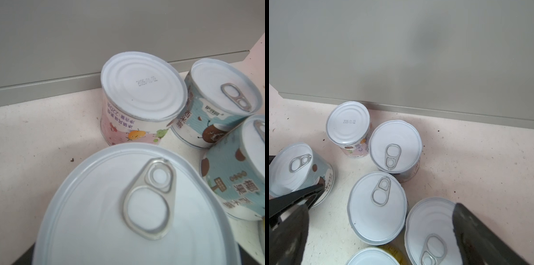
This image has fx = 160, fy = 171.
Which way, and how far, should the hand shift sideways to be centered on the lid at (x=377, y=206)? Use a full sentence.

Compared with the fingertips, the lid at (x=377, y=206) sits off to the side by 2mm to the right.

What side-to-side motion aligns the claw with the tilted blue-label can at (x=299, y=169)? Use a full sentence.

Centering the tool tip on the tilted blue-label can at (x=299, y=169) calls for a sideways translation of 105mm to the left.

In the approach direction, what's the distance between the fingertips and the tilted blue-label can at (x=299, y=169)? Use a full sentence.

Depth-wise, along the approach, the tilted blue-label can at (x=299, y=169) lies in front of the fingers by 109mm.

